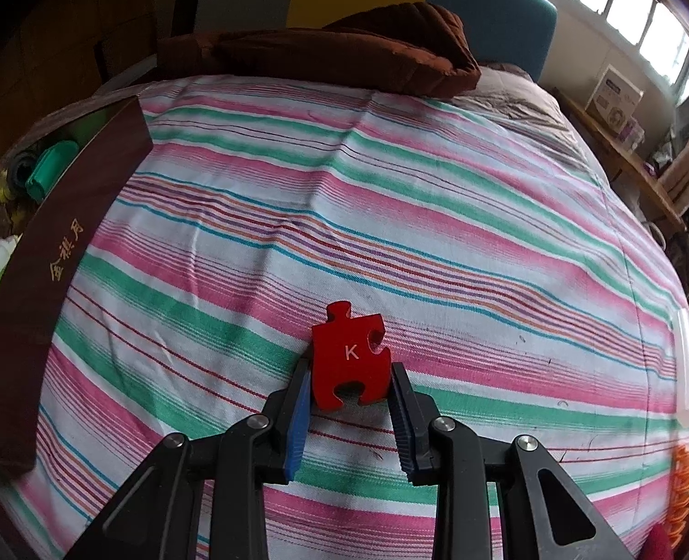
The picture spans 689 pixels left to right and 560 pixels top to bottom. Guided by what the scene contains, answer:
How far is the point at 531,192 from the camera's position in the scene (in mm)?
214

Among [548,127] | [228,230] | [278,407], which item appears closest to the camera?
[278,407]

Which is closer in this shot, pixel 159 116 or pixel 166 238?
pixel 166 238

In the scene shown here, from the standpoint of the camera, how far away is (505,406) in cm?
11.8

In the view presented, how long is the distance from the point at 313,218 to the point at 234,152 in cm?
9.7

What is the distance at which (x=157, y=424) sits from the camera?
93 mm

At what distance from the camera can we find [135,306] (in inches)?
4.76

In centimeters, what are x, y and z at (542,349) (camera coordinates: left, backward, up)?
(-12.0, -13.7, -4.1)

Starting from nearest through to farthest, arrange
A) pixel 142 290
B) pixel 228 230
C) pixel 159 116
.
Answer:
pixel 142 290 → pixel 228 230 → pixel 159 116

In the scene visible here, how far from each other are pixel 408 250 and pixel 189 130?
0.725 ft

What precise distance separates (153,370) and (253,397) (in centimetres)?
5.2

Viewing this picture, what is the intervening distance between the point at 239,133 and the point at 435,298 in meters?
0.200

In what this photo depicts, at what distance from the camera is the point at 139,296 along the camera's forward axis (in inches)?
4.89

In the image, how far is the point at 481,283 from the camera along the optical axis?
6.12 inches

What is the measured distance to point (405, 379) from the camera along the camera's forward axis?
0.328 ft

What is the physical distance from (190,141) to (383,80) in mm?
208

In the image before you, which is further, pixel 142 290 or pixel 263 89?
pixel 263 89

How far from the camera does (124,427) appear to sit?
8.8 cm

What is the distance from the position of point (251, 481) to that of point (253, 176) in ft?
0.583

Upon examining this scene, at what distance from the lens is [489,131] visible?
0.266 m

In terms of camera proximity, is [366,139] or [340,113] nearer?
[366,139]

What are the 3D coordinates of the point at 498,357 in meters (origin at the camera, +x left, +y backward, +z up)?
(-0.084, -0.133, -0.041)

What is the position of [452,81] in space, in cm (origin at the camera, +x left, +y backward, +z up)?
(-10.9, -22.2, 20.6)
